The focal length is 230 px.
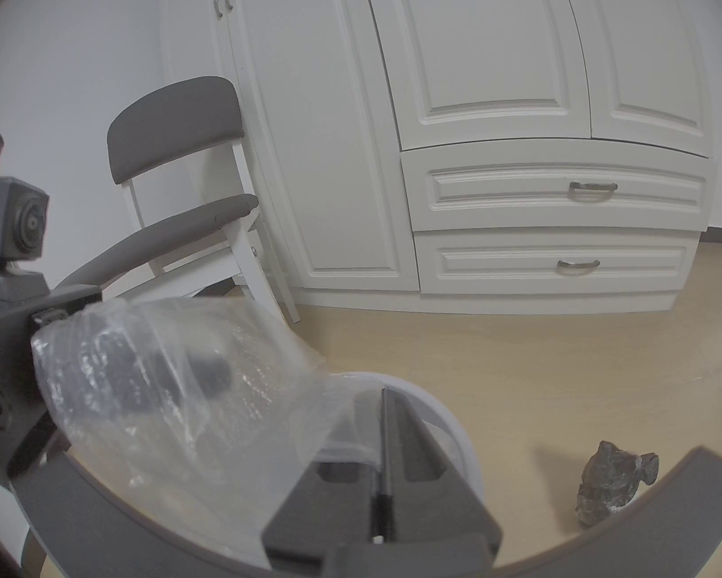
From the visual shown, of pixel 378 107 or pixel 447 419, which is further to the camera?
pixel 378 107

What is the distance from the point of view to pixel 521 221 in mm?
404

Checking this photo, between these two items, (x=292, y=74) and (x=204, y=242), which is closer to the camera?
(x=204, y=242)

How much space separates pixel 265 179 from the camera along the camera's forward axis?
0.60 meters

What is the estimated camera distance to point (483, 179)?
391 millimetres

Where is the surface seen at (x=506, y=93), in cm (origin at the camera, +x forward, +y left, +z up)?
(29.1, -26.7, 36.0)

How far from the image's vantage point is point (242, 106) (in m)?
0.49

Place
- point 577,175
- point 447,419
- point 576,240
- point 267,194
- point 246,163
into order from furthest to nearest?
1. point 267,194
2. point 246,163
3. point 576,240
4. point 577,175
5. point 447,419

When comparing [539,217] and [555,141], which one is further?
[539,217]

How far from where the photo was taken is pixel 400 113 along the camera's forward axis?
0.39 metres

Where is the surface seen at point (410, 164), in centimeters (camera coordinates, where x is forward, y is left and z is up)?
(43.2, -10.2, 25.7)

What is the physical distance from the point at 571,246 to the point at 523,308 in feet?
0.68

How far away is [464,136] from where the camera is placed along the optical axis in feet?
1.21

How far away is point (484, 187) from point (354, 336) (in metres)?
0.50

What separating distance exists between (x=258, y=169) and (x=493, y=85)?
2.033ft

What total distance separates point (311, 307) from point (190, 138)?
25.43 inches

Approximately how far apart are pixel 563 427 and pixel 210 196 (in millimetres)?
1160

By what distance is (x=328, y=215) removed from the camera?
0.59m

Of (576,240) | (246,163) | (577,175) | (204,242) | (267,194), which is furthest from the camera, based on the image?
(267,194)

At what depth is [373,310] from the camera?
2.433 feet

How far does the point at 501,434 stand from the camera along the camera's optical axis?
0.33 meters

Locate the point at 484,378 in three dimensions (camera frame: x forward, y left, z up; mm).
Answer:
(439, -259, -194)

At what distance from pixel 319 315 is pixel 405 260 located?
0.37 m
